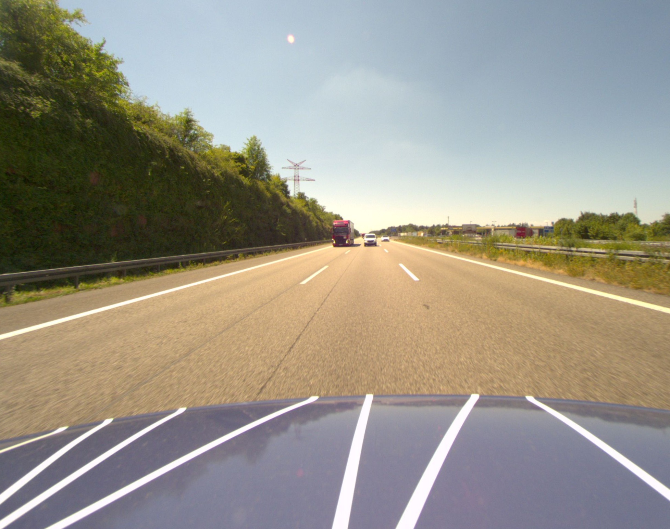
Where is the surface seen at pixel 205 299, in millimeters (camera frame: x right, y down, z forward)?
(-3556, 932, 9338)

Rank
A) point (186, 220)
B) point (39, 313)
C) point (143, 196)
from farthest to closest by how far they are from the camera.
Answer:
point (186, 220), point (143, 196), point (39, 313)

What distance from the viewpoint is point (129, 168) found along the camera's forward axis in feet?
59.0

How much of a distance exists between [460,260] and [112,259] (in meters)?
17.4

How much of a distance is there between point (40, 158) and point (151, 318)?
11601 millimetres

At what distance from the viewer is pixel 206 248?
24.4 m

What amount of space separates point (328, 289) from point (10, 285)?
839 cm

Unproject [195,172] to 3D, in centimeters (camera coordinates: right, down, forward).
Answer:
(-1057, -717, 2496)

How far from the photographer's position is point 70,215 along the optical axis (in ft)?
49.1

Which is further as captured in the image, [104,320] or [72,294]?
[72,294]

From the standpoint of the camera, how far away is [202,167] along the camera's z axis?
86.0 feet

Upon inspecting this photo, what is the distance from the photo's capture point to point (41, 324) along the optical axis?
7402 millimetres

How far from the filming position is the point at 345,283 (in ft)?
35.7

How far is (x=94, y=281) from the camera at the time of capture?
1402 centimetres

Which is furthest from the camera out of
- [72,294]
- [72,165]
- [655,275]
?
[72,165]

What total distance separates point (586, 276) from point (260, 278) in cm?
1181

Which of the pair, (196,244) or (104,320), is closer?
(104,320)

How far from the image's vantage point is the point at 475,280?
992 cm

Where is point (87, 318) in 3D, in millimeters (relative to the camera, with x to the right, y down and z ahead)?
(-5327, 1123, 7619)

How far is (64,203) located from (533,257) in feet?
67.7

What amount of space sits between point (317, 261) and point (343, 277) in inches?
340

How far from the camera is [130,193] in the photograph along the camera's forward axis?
1813cm

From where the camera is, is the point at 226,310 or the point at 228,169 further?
the point at 228,169
